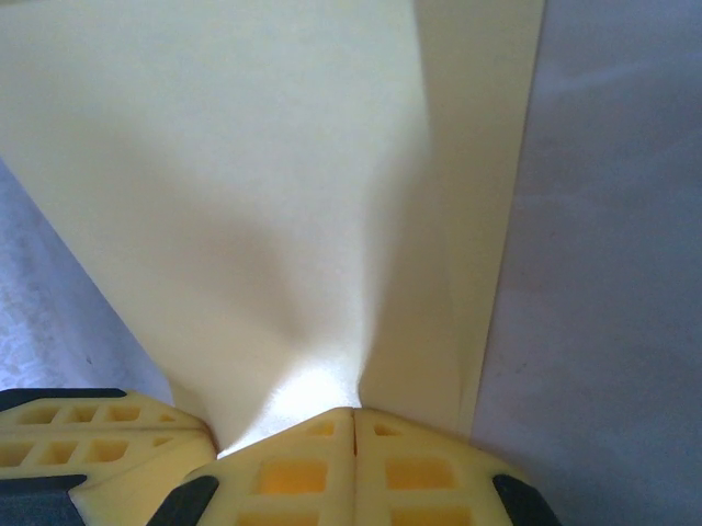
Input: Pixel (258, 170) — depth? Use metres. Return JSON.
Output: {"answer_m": 0.085}
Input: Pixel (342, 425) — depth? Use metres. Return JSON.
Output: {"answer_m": 0.080}
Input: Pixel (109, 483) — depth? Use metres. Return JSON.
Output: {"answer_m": 0.109}
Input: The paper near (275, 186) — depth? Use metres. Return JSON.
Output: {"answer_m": 0.083}
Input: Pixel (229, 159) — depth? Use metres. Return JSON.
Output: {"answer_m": 0.089}
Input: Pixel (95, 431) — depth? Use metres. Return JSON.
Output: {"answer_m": 0.128}
